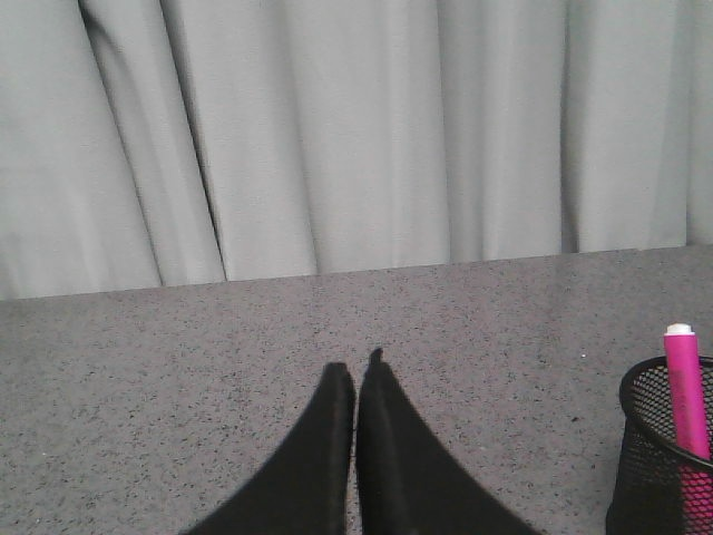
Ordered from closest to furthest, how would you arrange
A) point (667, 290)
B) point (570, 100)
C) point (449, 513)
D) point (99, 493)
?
point (449, 513) < point (99, 493) < point (667, 290) < point (570, 100)

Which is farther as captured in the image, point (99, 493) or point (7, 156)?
point (7, 156)

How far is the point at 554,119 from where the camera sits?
607 mm

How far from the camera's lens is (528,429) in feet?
1.300

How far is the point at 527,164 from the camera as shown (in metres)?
0.614

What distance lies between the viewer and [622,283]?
58.2 cm

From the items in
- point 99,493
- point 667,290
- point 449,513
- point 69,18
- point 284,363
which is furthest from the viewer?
point 667,290

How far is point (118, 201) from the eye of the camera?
59.4cm

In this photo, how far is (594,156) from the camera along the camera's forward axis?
62.3 cm

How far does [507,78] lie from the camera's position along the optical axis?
566mm

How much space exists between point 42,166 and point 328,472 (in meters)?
0.618

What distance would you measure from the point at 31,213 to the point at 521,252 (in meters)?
0.556

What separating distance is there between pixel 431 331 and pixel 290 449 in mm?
451

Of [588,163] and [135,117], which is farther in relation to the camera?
[588,163]

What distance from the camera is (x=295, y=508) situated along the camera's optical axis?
0.064 meters

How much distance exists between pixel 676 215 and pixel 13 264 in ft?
2.504

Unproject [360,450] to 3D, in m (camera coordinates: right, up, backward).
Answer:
(0.001, -0.036, -0.097)

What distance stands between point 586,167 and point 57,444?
0.582 meters

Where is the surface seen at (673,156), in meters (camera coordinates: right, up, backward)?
(0.352, 0.099, -0.617)

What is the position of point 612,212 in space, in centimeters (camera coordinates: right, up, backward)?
(29.7, 3.8, -64.5)

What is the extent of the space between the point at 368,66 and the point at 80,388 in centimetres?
41.0

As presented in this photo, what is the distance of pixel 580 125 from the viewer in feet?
2.031

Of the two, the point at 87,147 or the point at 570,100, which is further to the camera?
the point at 570,100
